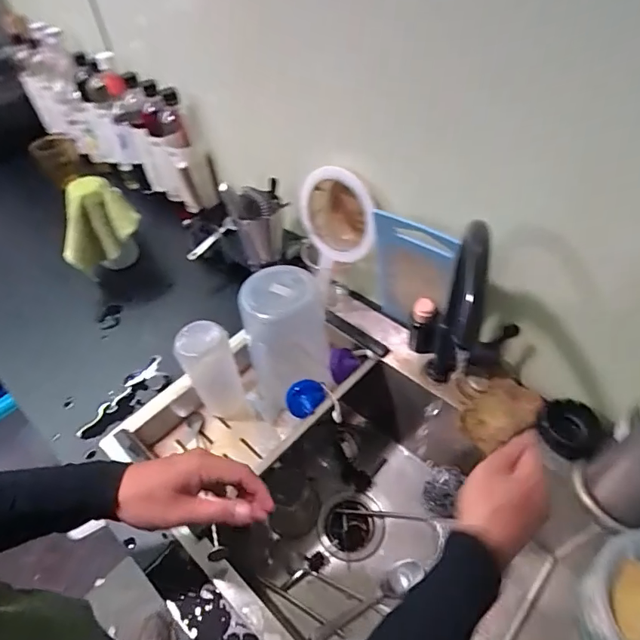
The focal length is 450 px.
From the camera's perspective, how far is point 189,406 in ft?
2.39

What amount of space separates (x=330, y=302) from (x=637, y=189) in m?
0.47

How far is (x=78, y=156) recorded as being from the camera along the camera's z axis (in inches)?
44.56

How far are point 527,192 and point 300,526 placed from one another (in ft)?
2.03

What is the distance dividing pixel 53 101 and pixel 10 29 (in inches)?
7.40

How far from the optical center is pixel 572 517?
67.0cm

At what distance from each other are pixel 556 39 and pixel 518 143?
0.16 meters

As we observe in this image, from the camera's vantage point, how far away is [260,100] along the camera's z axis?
2.064 feet

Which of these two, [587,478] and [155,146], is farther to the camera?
[155,146]

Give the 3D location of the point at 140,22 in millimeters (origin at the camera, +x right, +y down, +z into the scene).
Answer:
(-309, -512, 777)

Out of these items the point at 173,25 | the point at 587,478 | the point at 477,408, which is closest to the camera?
the point at 587,478

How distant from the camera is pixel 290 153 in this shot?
0.67 meters

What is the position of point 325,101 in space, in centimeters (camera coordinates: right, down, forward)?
(0.6, -23.8, 49.3)

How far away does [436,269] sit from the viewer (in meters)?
0.61

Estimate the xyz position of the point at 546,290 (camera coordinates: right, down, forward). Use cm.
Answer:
(28.1, -3.6, 56.2)

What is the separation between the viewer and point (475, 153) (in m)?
0.43

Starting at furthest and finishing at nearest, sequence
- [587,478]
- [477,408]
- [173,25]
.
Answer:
1. [173,25]
2. [477,408]
3. [587,478]

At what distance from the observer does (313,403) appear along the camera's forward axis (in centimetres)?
67.6

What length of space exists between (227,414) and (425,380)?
1.015 ft

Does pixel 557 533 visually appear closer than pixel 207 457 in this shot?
No

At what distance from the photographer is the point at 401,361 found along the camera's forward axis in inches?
28.08

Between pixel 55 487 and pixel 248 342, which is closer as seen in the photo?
pixel 55 487

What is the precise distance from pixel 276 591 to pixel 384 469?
10.43 inches
